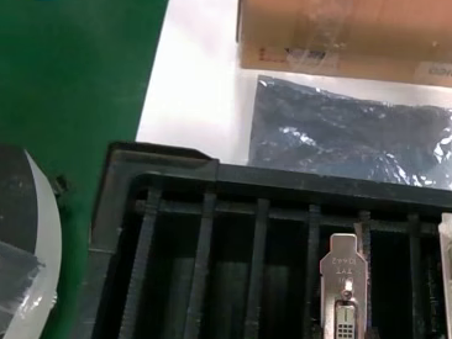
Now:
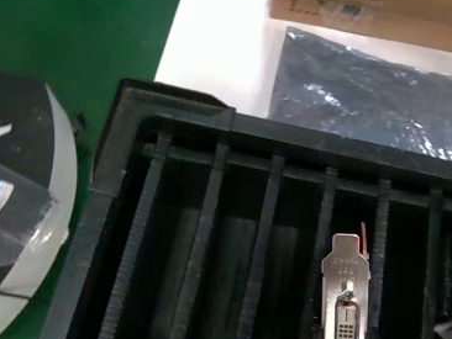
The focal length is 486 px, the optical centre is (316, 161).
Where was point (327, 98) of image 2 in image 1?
[303, 138]
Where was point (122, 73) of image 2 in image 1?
[103, 133]
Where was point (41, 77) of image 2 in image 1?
[19, 144]
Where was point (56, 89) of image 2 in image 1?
[34, 154]
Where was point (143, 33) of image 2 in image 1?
[117, 91]
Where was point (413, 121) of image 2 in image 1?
[385, 152]
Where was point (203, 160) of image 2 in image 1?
[192, 211]
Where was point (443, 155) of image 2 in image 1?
[417, 181]
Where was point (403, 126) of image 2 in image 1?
[376, 158]
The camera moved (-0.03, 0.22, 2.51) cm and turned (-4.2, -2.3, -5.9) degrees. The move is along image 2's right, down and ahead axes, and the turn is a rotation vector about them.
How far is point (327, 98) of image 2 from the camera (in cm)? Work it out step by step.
In image 1: (303, 138)
Lens distortion: small
Without the rotation = (303, 138) rotated by (4.2, 2.3, 5.9) degrees = (327, 102)
Parallax in y = 102 - 98 = 4 px, too small to triangulate
Depth ~ 49.7 cm
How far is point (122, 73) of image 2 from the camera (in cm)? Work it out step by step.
In image 1: (103, 133)
Lens distortion: small
Without the rotation = (103, 133) rotated by (4.2, 2.3, 5.9) degrees = (130, 77)
Parallax in x = 130 - 122 = 8 px, too small to triangulate
Depth ~ 120.0 cm
